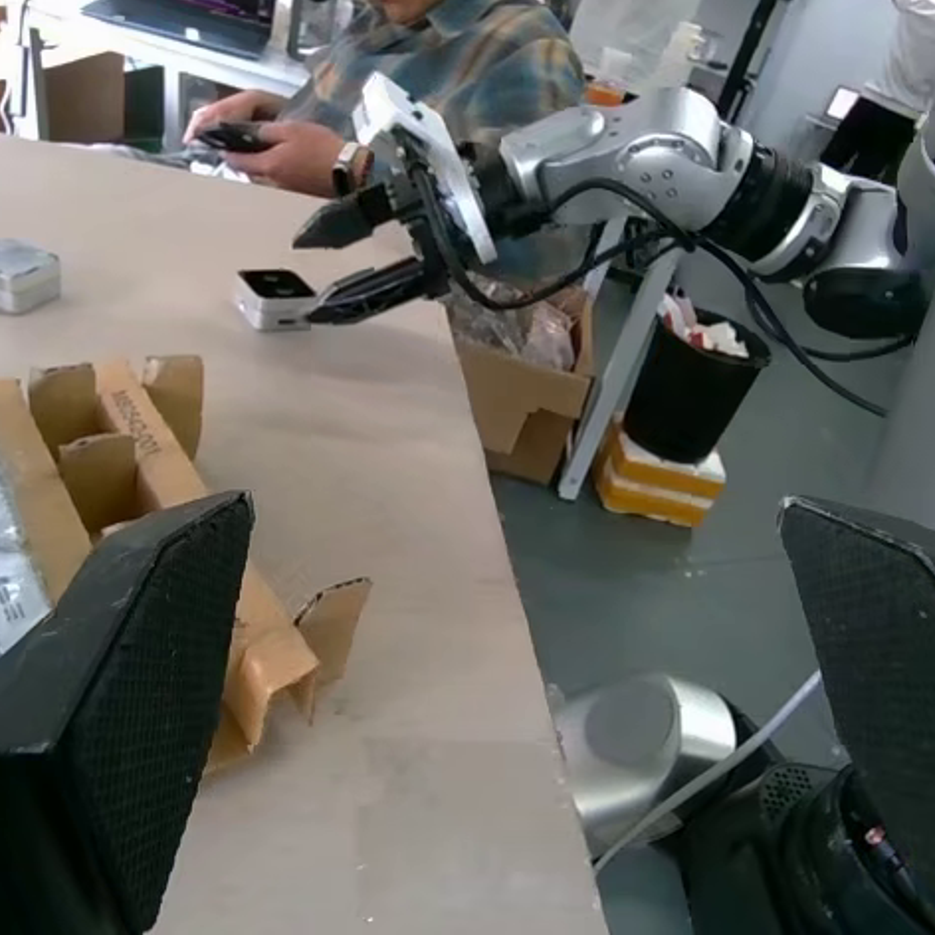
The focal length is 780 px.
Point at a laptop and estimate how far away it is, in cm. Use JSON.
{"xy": [228, 18], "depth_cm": 135.5}
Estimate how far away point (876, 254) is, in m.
0.414
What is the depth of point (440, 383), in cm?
43.7
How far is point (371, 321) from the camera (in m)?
0.481
